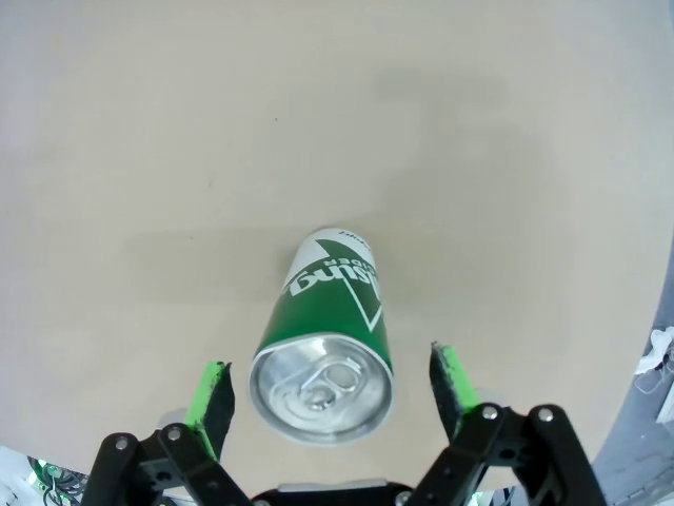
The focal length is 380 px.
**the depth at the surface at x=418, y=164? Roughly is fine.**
Its depth is about 0.24 m.

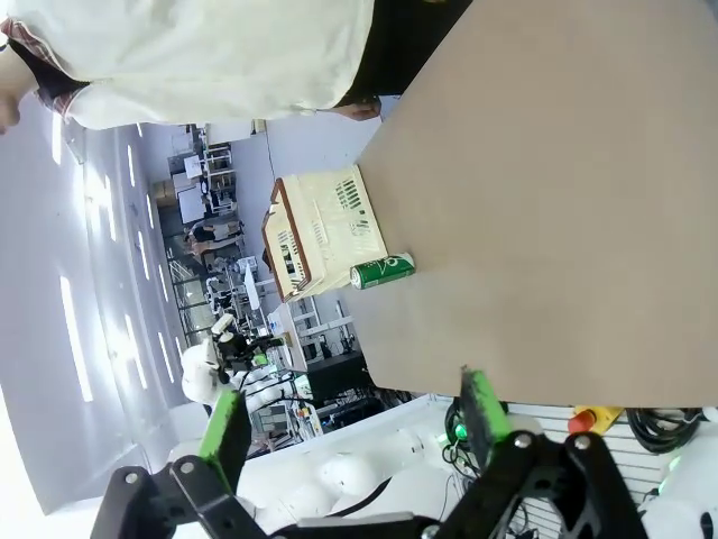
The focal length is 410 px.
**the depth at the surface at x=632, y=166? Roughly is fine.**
Its depth is about 0.36 m.

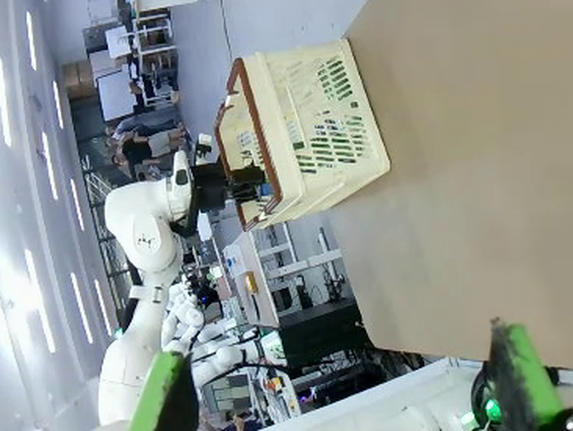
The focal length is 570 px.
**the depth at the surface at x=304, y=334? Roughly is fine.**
Its depth is about 3.17 m.

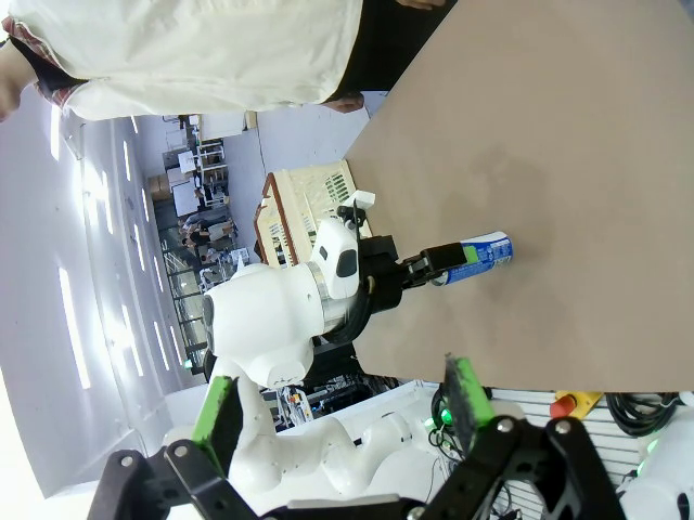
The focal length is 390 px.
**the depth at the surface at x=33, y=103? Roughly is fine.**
Its depth is about 2.48 m.

